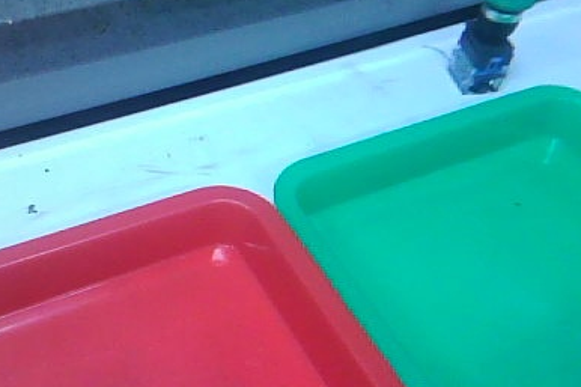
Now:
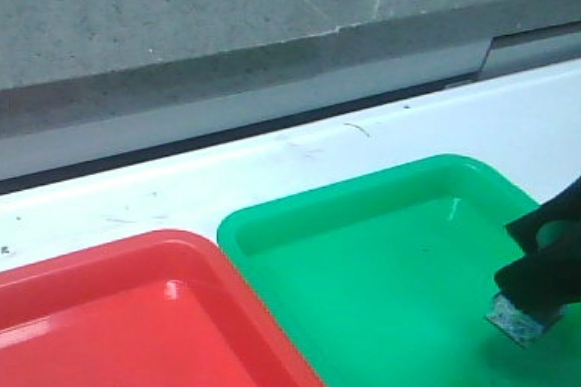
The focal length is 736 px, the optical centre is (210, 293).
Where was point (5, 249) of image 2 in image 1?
[32, 208]
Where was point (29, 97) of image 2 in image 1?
[53, 28]
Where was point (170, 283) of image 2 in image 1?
[219, 249]
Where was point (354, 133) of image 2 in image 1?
[433, 57]
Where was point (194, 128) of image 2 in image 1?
[246, 57]
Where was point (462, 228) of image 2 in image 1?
[561, 174]
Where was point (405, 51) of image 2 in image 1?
out of view
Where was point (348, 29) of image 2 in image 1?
out of view
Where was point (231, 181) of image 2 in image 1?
[287, 120]
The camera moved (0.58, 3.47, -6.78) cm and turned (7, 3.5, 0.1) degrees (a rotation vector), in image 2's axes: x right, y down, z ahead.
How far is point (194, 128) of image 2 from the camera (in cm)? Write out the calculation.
Match in image 1: (246, 57)
Lens distortion: small
With the camera's turn undone = (246, 57) rotated by (-7, -3.5, -0.1) degrees = (200, 153)
Shift in y = 153 - 128 = 25 px
Pixels from centre = 153 - 293 = -140 px
Depth = (focal length × move down - pixels from centre × move ahead) / shift = (736 × 3.47 - (-140) × (-6.78)) / 25 = (2553.92 - 949.2) / 25 = 1604.72 / 25 = 64.2 cm
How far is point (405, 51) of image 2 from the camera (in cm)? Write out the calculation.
Match in image 1: out of view, so can't triangulate
Estimated depth ≈ 68.6 cm
